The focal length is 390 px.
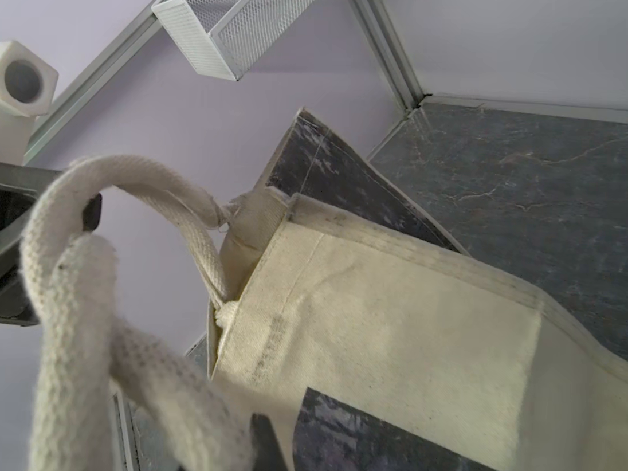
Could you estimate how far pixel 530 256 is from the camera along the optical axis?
457 millimetres

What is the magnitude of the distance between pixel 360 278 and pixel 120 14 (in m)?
0.473

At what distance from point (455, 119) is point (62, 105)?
56.9 cm

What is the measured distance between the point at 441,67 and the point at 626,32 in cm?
24.2

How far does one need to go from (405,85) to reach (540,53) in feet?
0.752

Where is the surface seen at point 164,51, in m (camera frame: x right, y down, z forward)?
(-0.212, -0.247, 0.509)

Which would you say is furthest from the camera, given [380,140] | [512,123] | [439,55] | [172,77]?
[380,140]

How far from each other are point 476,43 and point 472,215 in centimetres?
23.8

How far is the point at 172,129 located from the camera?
1.815 feet

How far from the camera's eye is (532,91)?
58.8cm

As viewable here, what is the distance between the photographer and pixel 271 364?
0.201 metres

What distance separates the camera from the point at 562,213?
47.1 cm

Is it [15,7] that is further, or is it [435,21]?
[435,21]

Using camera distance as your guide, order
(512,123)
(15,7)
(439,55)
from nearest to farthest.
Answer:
(15,7) < (512,123) < (439,55)

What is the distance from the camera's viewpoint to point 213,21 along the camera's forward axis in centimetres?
39.0

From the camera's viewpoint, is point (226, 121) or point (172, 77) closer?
point (172, 77)

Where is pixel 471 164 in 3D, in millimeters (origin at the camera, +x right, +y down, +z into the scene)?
(201, -91, 575)

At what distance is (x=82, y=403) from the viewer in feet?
0.222

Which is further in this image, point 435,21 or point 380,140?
point 380,140

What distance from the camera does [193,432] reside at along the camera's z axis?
0.073 m

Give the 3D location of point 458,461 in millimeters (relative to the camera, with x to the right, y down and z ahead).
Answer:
(68, 105, 217)

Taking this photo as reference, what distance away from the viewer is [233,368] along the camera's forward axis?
19.5cm

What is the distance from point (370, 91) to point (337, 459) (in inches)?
25.04
